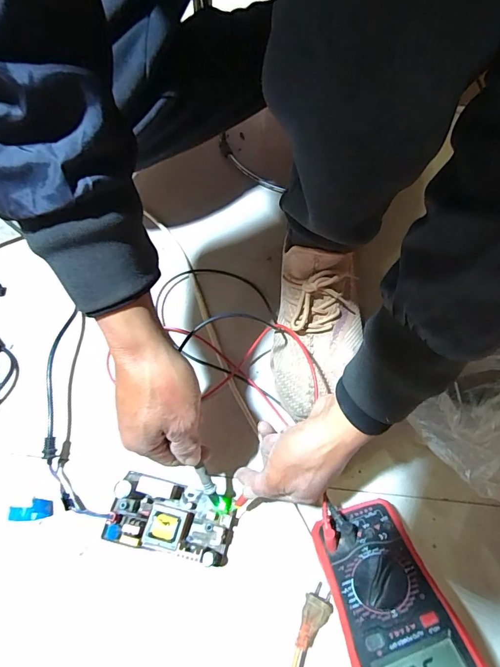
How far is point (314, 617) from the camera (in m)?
0.36
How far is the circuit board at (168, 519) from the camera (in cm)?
39.8
